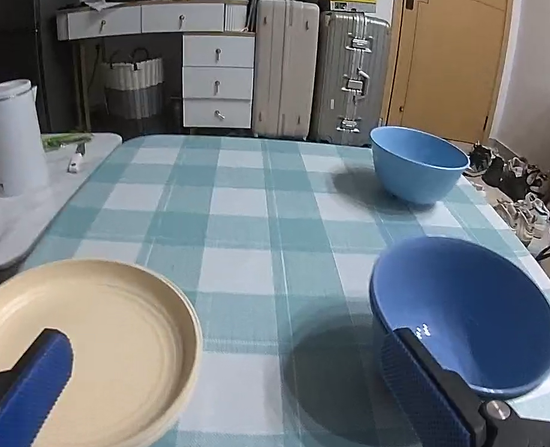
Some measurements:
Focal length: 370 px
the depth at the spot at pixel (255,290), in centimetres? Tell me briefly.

Somewhere near 35.5 centimetres.

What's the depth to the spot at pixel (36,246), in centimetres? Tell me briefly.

It's 35.9 centimetres away.

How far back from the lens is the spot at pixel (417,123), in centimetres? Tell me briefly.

The camera is 236.7 centimetres from the spot at pixel (417,123).

